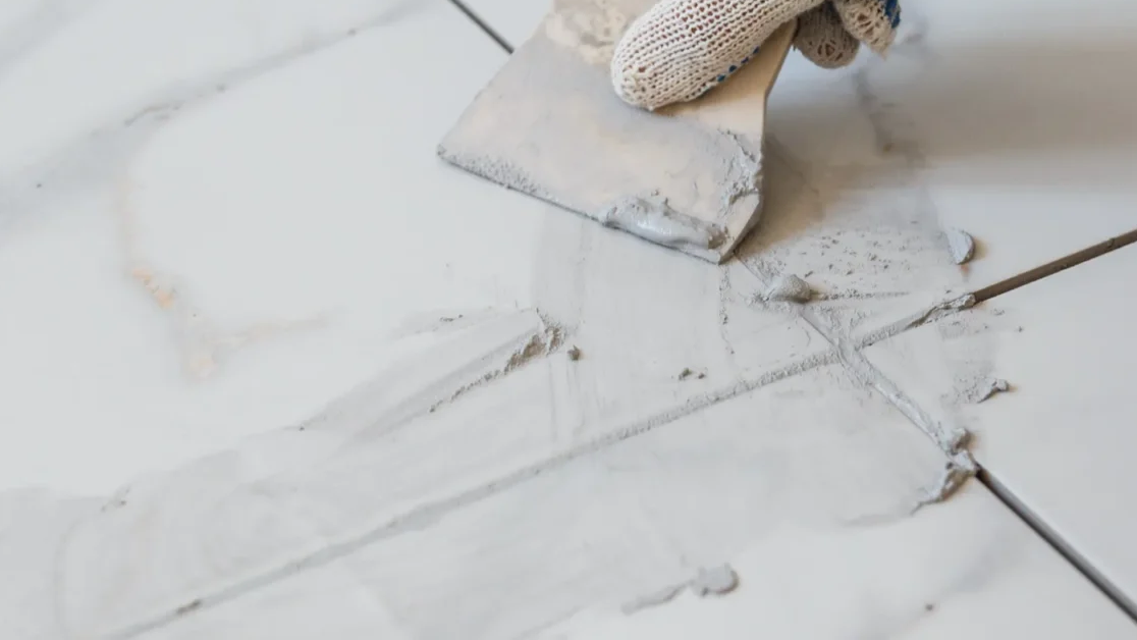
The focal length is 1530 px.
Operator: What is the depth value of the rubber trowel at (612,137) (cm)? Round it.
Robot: Approx. 45 centimetres.
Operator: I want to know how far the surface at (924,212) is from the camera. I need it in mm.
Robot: Approx. 449 millimetres.
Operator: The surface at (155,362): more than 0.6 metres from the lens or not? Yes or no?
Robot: No.
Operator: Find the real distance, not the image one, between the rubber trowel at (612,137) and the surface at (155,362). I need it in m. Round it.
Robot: Approx. 0.14 metres.
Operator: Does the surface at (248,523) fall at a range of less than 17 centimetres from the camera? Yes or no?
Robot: No.
